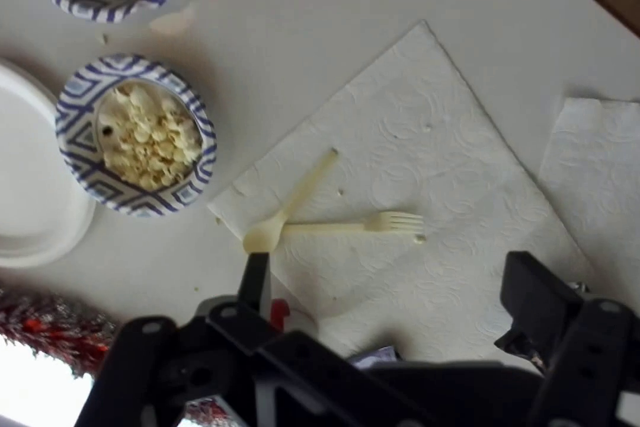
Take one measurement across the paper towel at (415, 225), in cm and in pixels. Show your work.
Physical span ≈ 27.9 cm
Edge pixels: (311, 313), (507, 148)
Span in the image = √((507 − 311)² + (313 − 148)²) = 256 px
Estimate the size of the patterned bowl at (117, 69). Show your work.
Physical span ≈ 15.3 cm
Edge pixels: (92, 62), (180, 209)
Span in the image = √((180 − 92)² + (209 − 62)²) = 171 px
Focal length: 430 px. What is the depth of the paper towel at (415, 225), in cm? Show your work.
Depth = focal length × physical span / span in the image = 430 × 27.9 / 256 = 46.9 cm
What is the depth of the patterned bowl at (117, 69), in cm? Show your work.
Depth = focal length × physical span / span in the image = 430 × 15.3 / 171 = 38.5 cm
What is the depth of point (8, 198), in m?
0.475
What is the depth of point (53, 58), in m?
0.418
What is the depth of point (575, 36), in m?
0.395
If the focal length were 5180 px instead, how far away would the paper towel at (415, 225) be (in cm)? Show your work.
Depth = focal length × physical span / span in the image = 5180 × 27.9 / 256 = 564.5 cm
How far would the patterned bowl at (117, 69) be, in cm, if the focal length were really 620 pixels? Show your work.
Depth = focal length × physical span / span in the image = 620 × 15.3 / 171 = 55.5 cm
